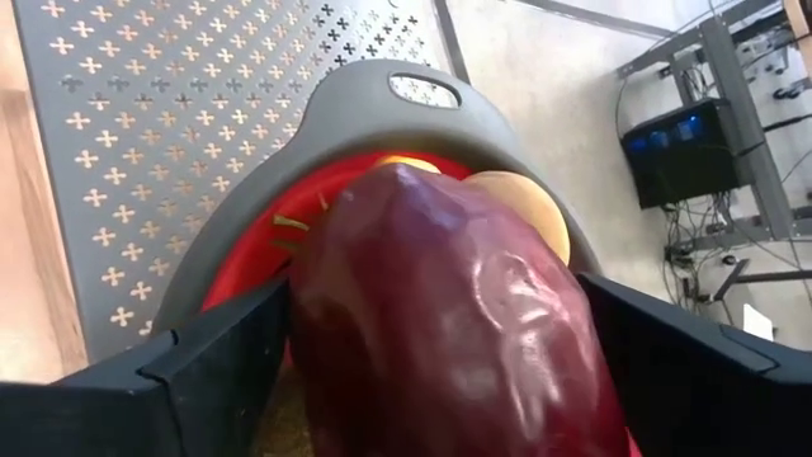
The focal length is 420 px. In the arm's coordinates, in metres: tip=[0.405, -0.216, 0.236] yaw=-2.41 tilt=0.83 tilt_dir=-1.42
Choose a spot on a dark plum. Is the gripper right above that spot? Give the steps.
Dark plum: pixel (457, 319)
Where the gripper would land: (443, 296)
Offset right in the image ≈ -0.019 m (as if seen from straight overhead; perspective puts the point's pixel right of the landing spot)
Offset up in the image ≈ -0.010 m
Image right, in the arm's axes = (cos(yaw), sin(yaw)) = (cos(-2.41), sin(-2.41)) = (-0.744, -0.668)
Image up, in the arm's axes = (-sin(yaw), cos(yaw)) = (0.668, -0.744)
Move = offset right · image right + offset up · image up = -0.019 · (-0.744, -0.668) + (-0.010) · (0.668, -0.744) = (0.007, 0.020) m
New position = tip + move = (0.405, -0.216) + (0.007, 0.020) = (0.412, -0.196) m
Distance to move = √(0.007² + 0.020²) = 0.021 m
Lined up (within 0.02 m)? 0.021 ≥ 0.02, so no
